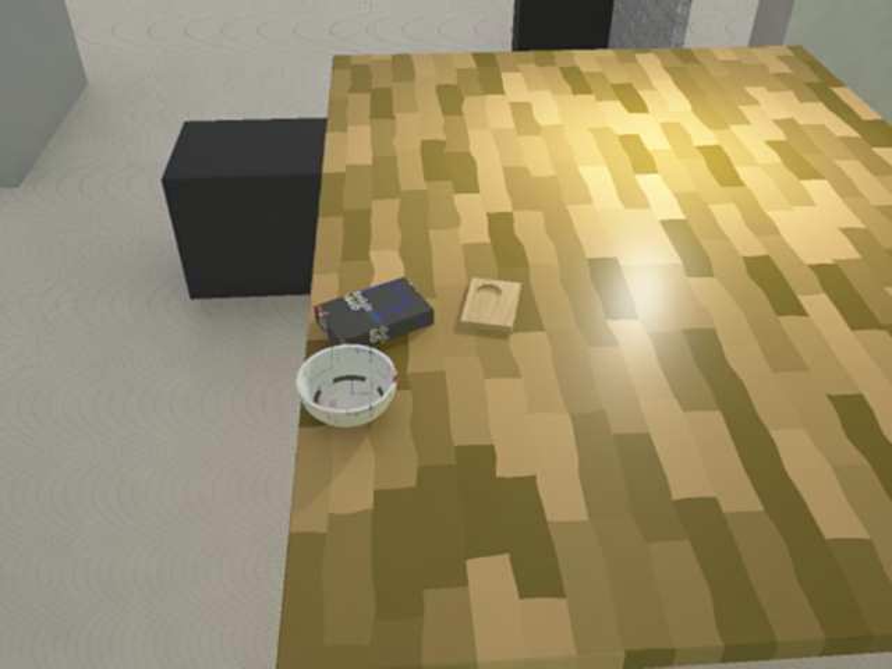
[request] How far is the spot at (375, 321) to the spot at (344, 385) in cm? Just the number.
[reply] 10.2
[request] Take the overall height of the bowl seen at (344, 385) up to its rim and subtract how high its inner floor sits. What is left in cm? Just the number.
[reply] 4.4
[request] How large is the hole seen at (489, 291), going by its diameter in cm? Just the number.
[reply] 3.3
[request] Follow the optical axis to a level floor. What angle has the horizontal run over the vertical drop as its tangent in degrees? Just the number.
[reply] 50
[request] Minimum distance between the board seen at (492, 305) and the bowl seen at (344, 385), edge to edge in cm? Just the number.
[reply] 14.3
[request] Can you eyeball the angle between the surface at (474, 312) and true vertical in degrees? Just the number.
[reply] 90
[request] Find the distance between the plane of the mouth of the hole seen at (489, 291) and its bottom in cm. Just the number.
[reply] 0.6
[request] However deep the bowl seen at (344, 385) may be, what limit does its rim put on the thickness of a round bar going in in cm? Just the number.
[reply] 10.2
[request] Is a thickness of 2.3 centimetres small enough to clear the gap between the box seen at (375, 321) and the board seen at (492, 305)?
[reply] Yes.
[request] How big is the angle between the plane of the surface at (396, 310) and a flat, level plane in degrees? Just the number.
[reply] 0
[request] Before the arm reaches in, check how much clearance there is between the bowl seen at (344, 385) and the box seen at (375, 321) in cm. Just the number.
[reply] 3.5
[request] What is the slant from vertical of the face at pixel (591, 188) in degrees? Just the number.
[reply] 90
